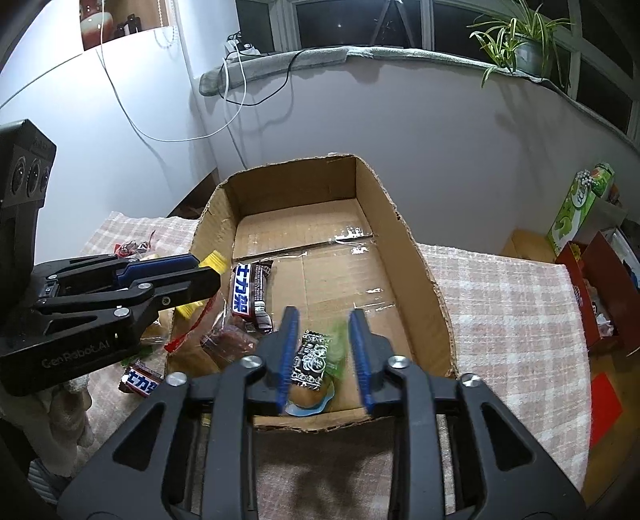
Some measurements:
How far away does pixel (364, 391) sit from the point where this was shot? That's 71 mm.
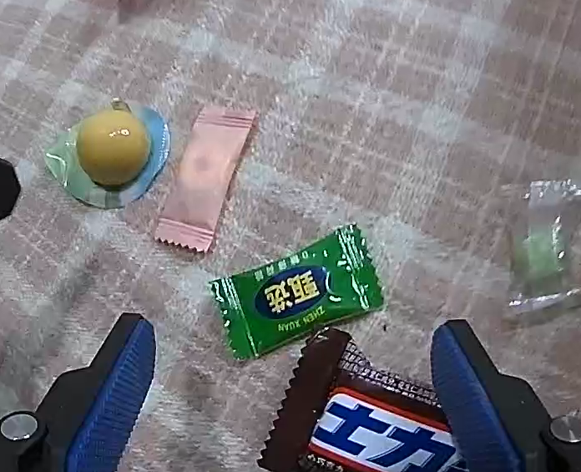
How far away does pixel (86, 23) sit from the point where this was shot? That's 203 mm.
